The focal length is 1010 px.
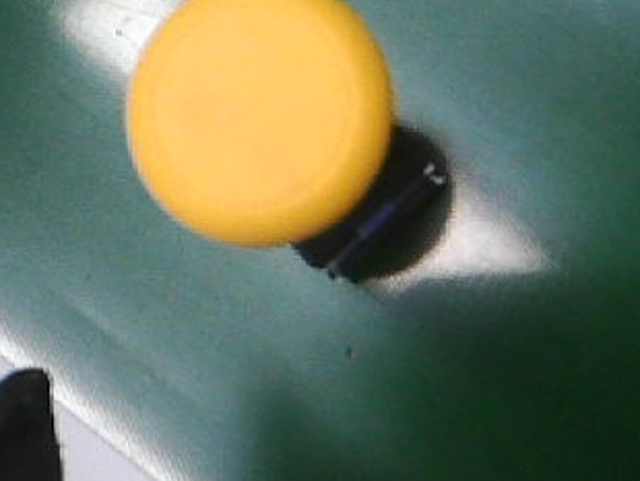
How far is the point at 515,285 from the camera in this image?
206mm

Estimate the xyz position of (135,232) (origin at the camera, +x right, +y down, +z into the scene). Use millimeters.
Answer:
(-39, -2, 219)

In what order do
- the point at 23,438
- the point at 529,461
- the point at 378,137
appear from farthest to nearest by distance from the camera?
1. the point at 529,461
2. the point at 378,137
3. the point at 23,438

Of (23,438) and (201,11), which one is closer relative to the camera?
(23,438)

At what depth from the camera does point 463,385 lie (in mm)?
206

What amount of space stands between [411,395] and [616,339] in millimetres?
42

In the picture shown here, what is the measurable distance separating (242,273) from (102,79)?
2.08 inches

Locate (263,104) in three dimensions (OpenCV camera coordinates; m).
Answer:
(-0.008, -0.018, 0.135)

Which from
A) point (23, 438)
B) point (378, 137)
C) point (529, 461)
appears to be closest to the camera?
point (23, 438)

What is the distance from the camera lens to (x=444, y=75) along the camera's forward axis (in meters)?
0.210

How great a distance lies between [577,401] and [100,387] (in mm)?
98

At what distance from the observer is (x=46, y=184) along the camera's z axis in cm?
22.2

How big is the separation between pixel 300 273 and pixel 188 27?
0.275 ft

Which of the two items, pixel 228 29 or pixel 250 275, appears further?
pixel 250 275

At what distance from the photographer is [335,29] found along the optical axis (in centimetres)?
13.5

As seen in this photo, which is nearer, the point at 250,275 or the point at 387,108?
the point at 387,108

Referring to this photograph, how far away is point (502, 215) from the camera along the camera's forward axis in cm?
20.7

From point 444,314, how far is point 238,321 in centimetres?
4.3

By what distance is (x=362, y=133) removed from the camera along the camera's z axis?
0.134 m

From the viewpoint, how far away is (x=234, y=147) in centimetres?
13.5

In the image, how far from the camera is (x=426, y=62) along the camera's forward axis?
211mm

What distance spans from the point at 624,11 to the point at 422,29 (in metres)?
0.042

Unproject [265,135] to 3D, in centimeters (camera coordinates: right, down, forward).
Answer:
(-0.7, -1.4, 13.5)
